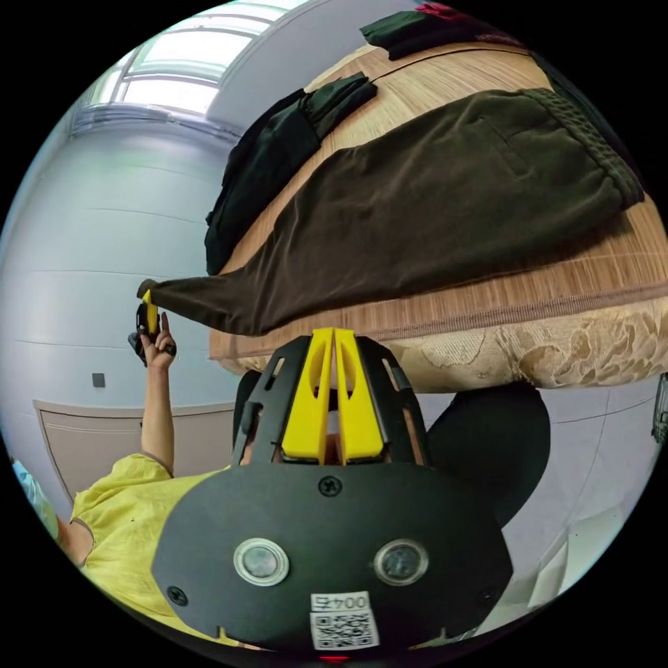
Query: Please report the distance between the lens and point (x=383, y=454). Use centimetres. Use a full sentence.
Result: Seen from the camera, point (x=383, y=454) lies at a depth of 6cm.
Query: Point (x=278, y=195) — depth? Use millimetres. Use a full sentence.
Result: From the lens, point (x=278, y=195) is about 511mm away.
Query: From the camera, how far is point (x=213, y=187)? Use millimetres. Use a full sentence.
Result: The depth of point (x=213, y=187) is 1302mm.
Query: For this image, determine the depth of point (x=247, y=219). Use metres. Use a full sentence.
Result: Point (x=247, y=219) has a depth from the camera of 0.62m.
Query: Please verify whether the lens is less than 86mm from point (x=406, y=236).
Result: no
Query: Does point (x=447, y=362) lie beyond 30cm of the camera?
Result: no
